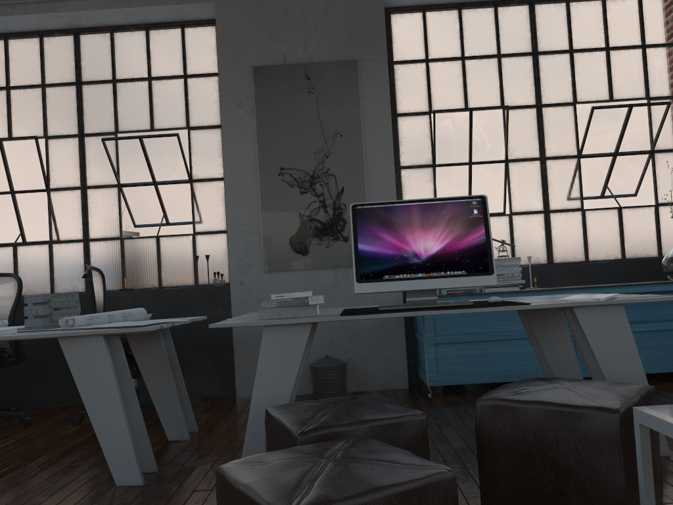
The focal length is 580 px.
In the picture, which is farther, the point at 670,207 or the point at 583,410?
the point at 670,207

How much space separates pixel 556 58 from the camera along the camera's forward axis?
4.95 metres

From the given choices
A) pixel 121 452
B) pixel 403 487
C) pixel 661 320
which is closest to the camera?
pixel 403 487

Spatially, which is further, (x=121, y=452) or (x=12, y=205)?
(x=12, y=205)

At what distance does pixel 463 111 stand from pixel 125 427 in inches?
141

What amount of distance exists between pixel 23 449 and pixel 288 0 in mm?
3732

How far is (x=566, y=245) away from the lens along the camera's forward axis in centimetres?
490

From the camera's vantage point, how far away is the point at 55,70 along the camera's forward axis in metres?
5.01

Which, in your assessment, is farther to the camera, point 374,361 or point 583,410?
point 374,361

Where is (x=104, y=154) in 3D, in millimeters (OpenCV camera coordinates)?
(-1984, -972, 4976)

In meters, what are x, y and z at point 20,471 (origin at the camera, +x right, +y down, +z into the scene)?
(-1.58, 1.01, 2.91)

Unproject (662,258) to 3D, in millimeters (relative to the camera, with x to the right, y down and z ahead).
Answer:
(2643, -86, 4729)

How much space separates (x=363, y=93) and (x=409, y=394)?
237cm

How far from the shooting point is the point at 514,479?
1882mm

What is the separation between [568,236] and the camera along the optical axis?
4897 millimetres

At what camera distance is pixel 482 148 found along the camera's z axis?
4890mm

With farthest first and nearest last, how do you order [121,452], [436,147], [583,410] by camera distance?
[436,147]
[121,452]
[583,410]

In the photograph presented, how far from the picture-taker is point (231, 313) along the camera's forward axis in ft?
15.6

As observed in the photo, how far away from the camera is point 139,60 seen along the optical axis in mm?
4998

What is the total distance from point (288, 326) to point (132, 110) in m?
3.26

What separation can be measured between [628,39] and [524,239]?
1921mm

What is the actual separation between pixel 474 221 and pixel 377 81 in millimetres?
2107

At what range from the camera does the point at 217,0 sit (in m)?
4.68
